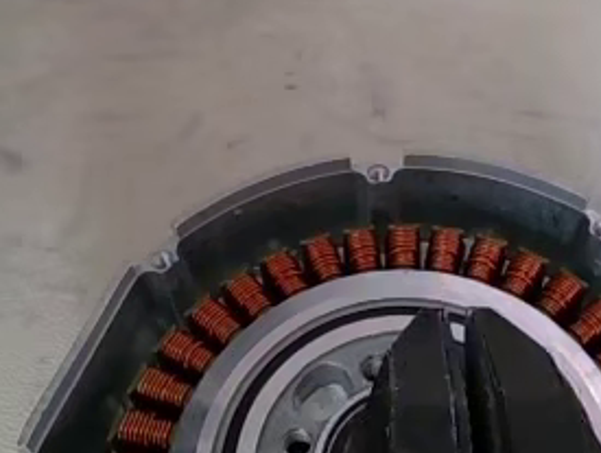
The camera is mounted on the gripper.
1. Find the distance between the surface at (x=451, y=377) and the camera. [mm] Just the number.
84
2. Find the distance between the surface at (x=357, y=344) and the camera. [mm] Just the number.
107
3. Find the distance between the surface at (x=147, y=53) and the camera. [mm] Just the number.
175
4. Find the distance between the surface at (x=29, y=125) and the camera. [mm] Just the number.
164
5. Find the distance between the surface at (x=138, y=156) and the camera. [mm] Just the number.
158
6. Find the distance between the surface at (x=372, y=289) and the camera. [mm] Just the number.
110
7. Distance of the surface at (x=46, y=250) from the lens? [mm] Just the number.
146
